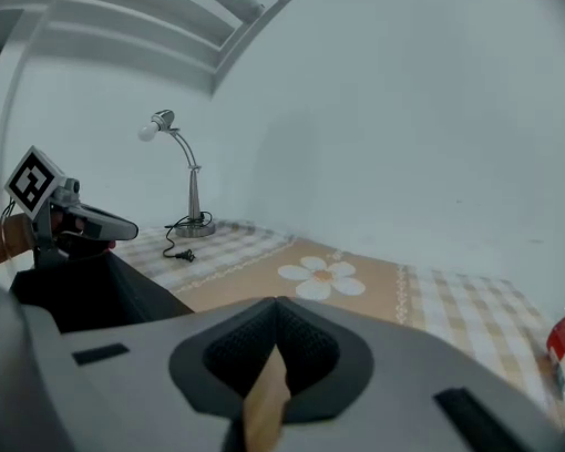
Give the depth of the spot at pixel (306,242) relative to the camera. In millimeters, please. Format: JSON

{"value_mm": 534}

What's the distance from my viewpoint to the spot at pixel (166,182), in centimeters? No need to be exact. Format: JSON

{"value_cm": 66}

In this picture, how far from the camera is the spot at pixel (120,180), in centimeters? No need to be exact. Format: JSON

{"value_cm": 49}

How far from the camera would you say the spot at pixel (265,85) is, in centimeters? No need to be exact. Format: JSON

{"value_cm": 54}

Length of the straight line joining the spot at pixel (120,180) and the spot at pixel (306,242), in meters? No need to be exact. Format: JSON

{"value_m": 0.77}

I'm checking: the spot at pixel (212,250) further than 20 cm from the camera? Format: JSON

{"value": true}

